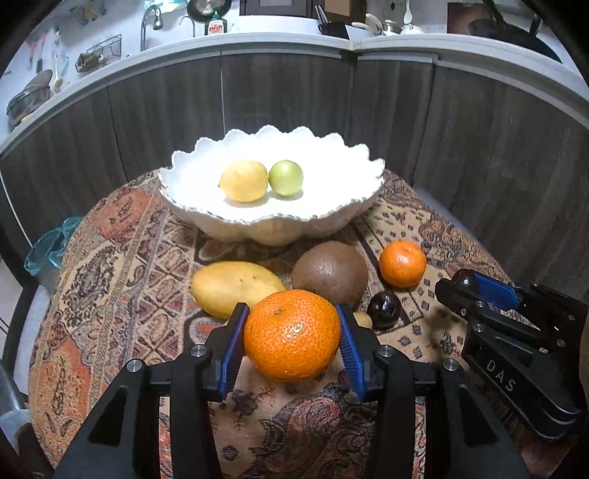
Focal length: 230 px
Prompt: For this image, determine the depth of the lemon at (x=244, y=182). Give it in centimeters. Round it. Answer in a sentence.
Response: The lemon at (x=244, y=182) lies at roughly 25 cm from the camera.

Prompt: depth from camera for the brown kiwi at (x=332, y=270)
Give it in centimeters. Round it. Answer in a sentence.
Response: In camera coordinates, the brown kiwi at (x=332, y=270) has a depth of 16 cm.

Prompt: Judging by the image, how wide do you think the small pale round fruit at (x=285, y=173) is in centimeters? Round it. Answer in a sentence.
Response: Width-wise, the small pale round fruit at (x=285, y=173) comes in at 4 cm.

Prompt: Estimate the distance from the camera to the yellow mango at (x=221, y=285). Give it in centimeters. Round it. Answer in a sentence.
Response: From the viewpoint of this photo, the yellow mango at (x=221, y=285) is 16 cm away.

